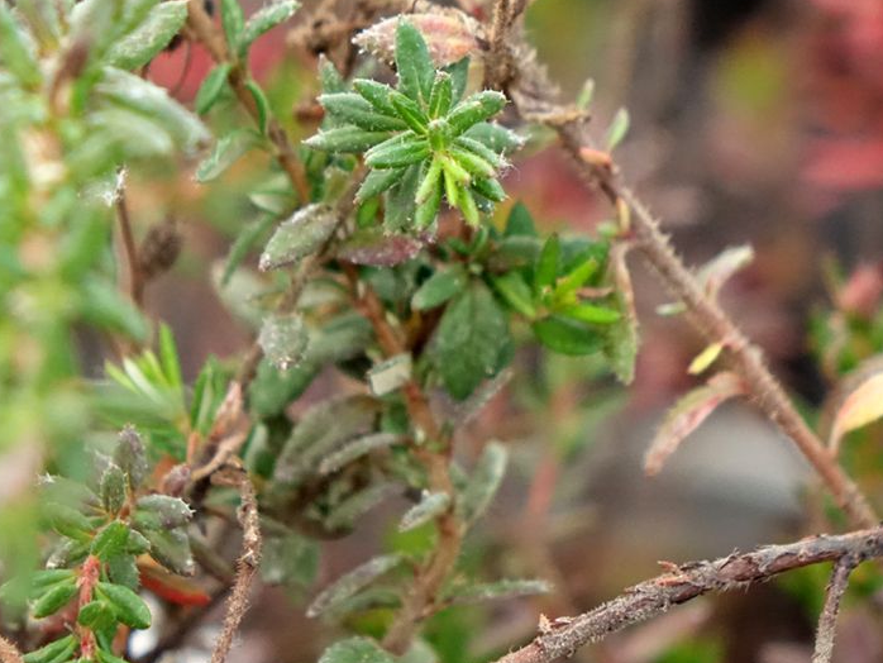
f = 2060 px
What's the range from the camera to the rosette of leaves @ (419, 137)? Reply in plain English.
It's roughly 14.9 cm from the lens.
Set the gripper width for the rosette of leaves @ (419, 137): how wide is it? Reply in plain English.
I'd estimate 1.4 cm.
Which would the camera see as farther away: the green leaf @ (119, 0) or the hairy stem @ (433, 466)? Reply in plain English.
It would be the hairy stem.
